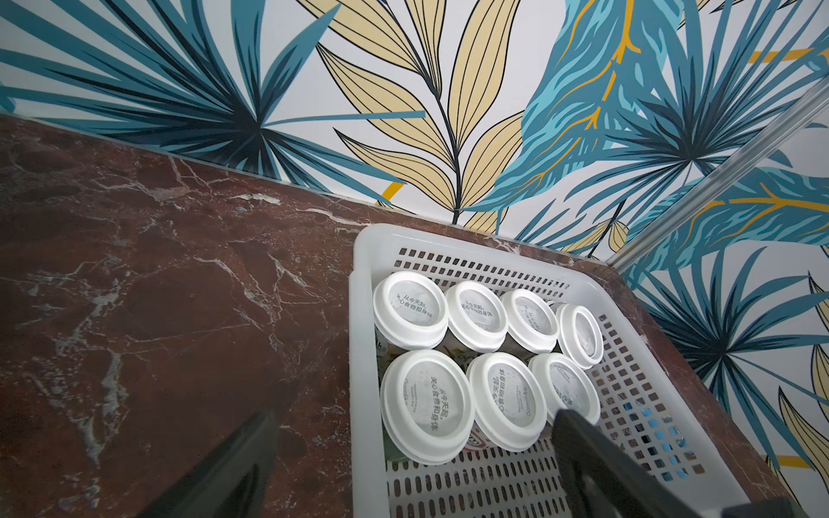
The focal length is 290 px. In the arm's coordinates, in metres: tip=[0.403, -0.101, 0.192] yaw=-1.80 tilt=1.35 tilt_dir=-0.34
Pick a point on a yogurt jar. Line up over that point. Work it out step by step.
Yogurt jar: at (427, 403)
Where the gripper would land: (346, 480)
Error right in the image ≈ 0.060 m
Error up in the image ≈ 0.055 m
Image right, in the arm's axes = (cos(yaw), sin(yaw)) = (cos(-1.80), sin(-1.80)) = (-0.227, -0.974)
Image up, in the arm's axes = (-sin(yaw), cos(yaw)) = (0.974, -0.227)
Move = error right × image right + error up × image up = 0.060 × (-0.227, -0.974) + 0.055 × (0.974, -0.227) = (0.040, -0.071) m
Target = tip + move = (0.403, -0.101) + (0.040, -0.071) = (0.443, -0.172) m
Length of the move = √(0.040² + (-0.071)²) = 0.081 m
Lined up before moving (within 0.02 m)? 0.081 ≥ 0.02, so no
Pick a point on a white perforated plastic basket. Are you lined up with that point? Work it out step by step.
White perforated plastic basket: at (493, 482)
Where the gripper would land: (346, 480)
Error right in the image ≈ 0.164 m
Error up in the image ≈ 0.035 m
Image right, in the arm's axes = (cos(yaw), sin(yaw)) = (cos(-1.80), sin(-1.80)) = (-0.227, -0.974)
Image up, in the arm's axes = (-sin(yaw), cos(yaw)) = (0.974, -0.227)
Move = error right × image right + error up × image up = 0.164 × (-0.227, -0.974) + 0.035 × (0.974, -0.227) = (-0.003, -0.168) m
Target = tip + move = (0.403, -0.101) + (-0.003, -0.168) = (0.400, -0.269) m
Length of the move = √((-0.003)² + (-0.168)²) = 0.168 m
Lined up (within 0.02 m)? 0.168 ≥ 0.02, so no
